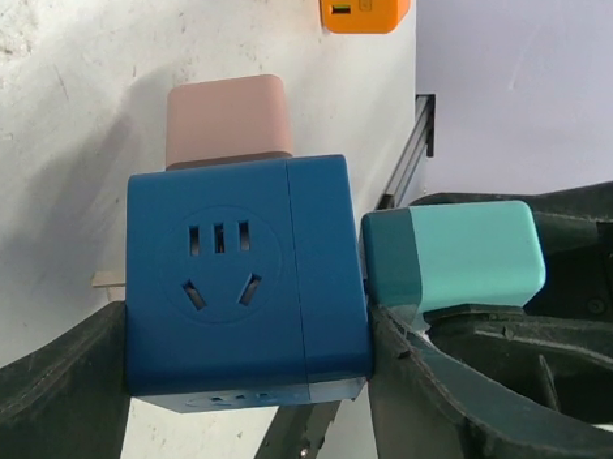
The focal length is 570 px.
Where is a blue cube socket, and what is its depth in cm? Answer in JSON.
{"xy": [247, 316], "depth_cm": 13.2}
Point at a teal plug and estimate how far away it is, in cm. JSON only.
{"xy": [450, 253], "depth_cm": 14.3}
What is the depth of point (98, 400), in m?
0.12
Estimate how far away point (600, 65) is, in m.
0.62
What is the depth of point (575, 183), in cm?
72.5
